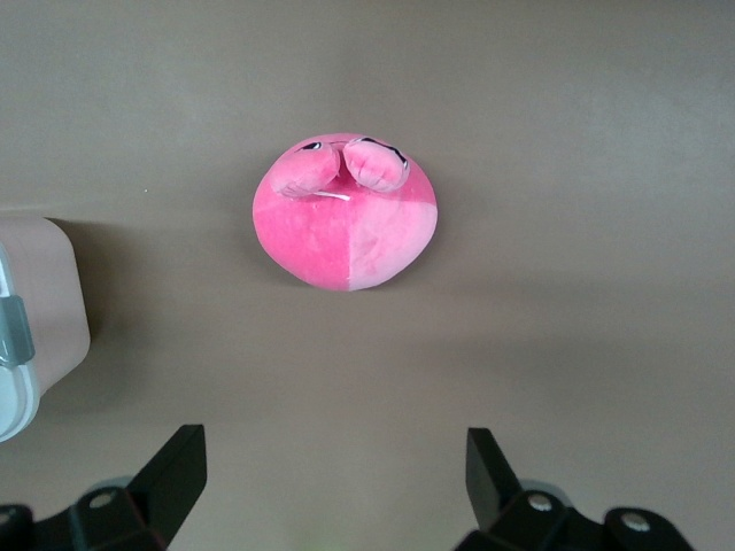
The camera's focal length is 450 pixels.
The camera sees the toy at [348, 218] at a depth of 39 centimeters.
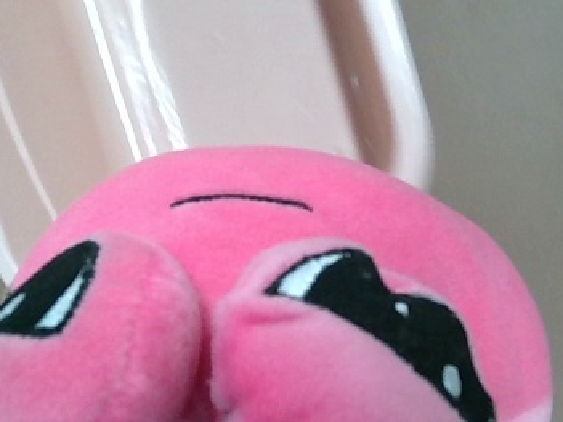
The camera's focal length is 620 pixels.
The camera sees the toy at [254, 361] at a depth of 9 centimeters.
